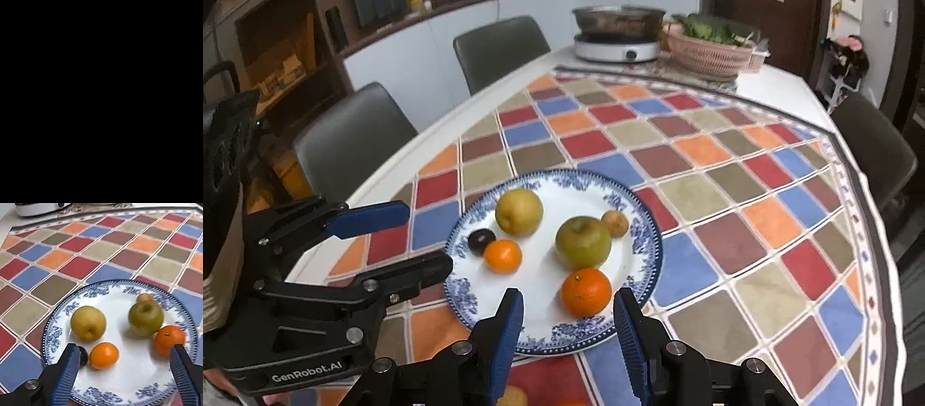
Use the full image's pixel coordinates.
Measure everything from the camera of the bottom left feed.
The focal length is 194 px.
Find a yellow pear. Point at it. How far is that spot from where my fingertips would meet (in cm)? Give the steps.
Where the fingertips would meet: pixel (124, 349), depth ≈ 13.1 cm
Yellow pear: pixel (88, 322), depth ≈ 23.9 cm
Forward = object depth − fingertip depth = 23.9 − 13.1 = 10.8 cm
Right of the fingertips ≈ -4.6 cm
Down from the fingertips ≈ -0.5 cm
Distance = √(forward² + right² + down²) = √(10.8² + (-4.6)² + (-0.5)²) = 11.7 cm
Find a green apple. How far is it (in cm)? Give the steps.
Location: (145, 318)
Opposite edges: (141, 300), (151, 334)
Size in pixels = √((151 − 141)² + (334 − 300)²) = 35 px
Physical size ≈ 4.6 cm
Distance from the camera = focal length × physical size ÷ size in pixels = 194 × 4.6 ÷ 35 = 25.5 cm
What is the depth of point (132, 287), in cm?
32.9
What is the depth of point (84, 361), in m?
0.226
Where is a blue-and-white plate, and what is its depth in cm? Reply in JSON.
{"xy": [95, 395], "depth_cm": 20.1}
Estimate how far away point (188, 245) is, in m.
0.462
